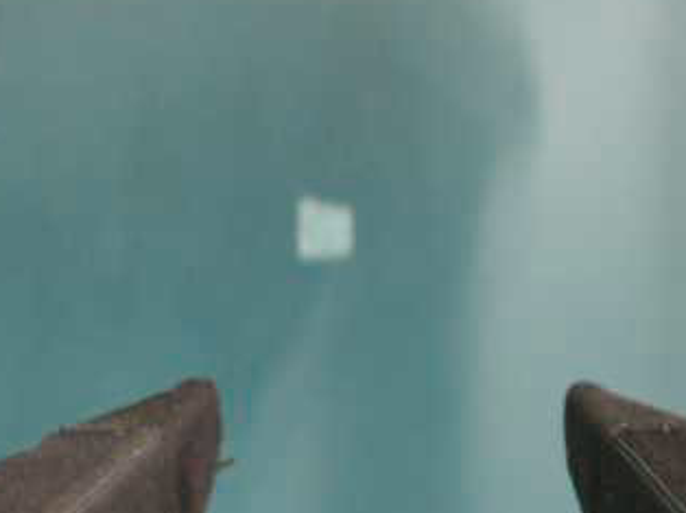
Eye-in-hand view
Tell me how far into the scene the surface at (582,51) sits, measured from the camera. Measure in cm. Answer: 32.7 cm
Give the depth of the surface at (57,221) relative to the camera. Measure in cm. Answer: 30.4 cm
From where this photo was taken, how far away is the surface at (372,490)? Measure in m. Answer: 0.283 m
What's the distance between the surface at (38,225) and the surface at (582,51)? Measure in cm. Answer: 13.0 cm
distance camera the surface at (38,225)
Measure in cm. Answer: 30.4 cm
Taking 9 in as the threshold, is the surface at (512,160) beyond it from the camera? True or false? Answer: True
